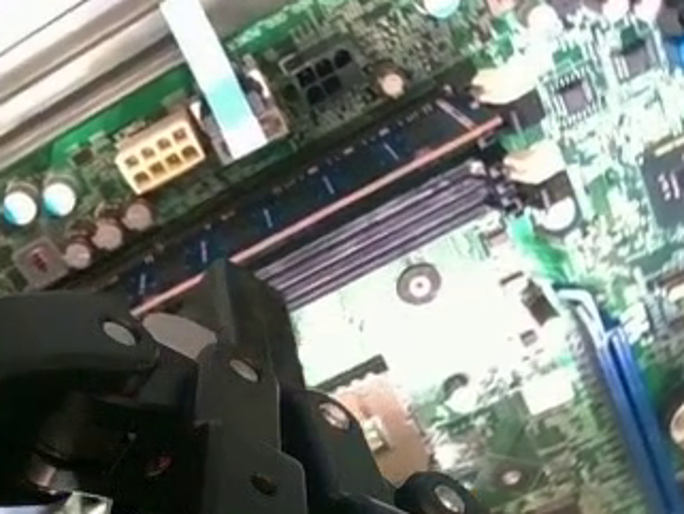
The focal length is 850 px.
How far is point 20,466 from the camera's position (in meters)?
0.102

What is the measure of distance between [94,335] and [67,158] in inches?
3.92

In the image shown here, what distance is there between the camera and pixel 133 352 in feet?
0.363

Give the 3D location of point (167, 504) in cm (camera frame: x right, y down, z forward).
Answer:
(-2.0, 2.8, 9.2)

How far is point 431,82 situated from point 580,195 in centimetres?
5.1

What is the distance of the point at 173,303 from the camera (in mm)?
174

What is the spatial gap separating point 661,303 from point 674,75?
62 mm

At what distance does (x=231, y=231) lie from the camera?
0.189 meters

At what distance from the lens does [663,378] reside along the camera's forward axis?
256 mm

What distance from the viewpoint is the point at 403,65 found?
0.667 ft

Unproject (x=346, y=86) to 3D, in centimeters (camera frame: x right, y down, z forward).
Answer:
(0.0, -3.7, 19.1)

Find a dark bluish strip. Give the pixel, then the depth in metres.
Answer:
(348, 167), 0.190 metres

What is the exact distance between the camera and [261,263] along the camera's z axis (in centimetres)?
21.3

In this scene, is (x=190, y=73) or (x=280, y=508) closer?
(x=280, y=508)

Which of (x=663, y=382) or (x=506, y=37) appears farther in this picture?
(x=663, y=382)

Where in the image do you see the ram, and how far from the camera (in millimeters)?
[320, 203], 180 millimeters

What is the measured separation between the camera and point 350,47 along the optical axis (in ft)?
0.614

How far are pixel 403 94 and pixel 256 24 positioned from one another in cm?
3.8

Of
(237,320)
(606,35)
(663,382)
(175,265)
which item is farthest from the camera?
(663,382)
